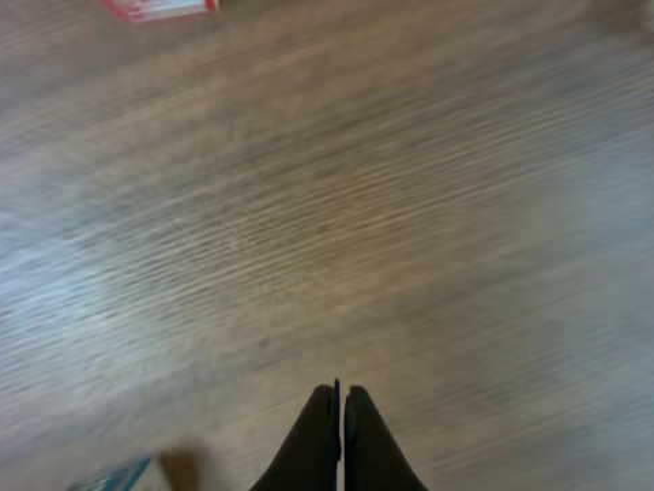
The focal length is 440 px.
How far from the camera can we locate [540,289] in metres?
0.142

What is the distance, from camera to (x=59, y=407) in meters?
0.143

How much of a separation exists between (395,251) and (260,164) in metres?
0.051

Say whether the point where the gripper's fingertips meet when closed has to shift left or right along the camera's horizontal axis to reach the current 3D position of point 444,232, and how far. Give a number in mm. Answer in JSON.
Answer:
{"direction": "right", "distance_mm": 35}

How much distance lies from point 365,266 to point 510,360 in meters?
0.057

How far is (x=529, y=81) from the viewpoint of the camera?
5.45 inches

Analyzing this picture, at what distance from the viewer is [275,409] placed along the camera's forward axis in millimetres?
144

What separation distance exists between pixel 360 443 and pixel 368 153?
0.094 m

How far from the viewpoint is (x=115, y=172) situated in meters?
0.140

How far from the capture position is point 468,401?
0.471ft

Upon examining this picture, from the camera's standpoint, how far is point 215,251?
0.141m

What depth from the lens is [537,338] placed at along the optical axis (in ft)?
0.468

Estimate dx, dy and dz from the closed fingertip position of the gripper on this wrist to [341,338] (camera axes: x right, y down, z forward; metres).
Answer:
(0.002, -0.004, 0.048)

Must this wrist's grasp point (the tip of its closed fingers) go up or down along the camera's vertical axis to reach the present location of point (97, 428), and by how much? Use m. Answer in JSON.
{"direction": "down", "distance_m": 0.024}

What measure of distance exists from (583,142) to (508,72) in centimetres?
3.3

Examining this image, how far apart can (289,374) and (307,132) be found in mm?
77

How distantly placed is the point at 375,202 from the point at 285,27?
6.1 centimetres

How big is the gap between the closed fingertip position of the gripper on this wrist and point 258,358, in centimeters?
5.4

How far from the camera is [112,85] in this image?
139 millimetres

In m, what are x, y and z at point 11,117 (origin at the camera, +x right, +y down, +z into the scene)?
(-0.098, -0.040, 0.140)

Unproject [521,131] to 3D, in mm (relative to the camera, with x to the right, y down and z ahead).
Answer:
(62, -37, 139)

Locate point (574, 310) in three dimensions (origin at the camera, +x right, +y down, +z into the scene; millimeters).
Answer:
(81, 21, 142)
